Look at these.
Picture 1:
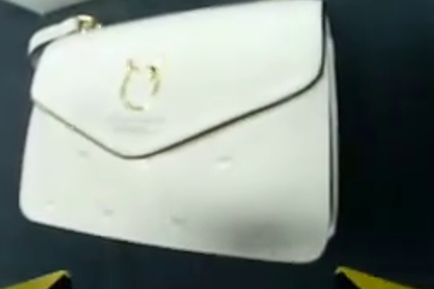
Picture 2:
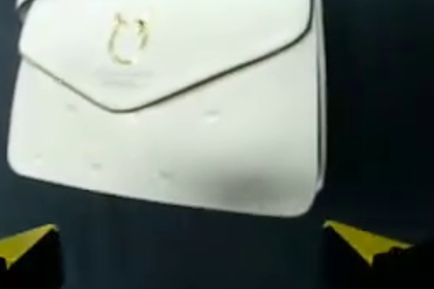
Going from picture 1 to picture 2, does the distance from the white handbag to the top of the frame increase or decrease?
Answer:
Decrease
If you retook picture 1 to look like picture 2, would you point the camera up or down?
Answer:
Down
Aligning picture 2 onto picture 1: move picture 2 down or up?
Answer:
Down
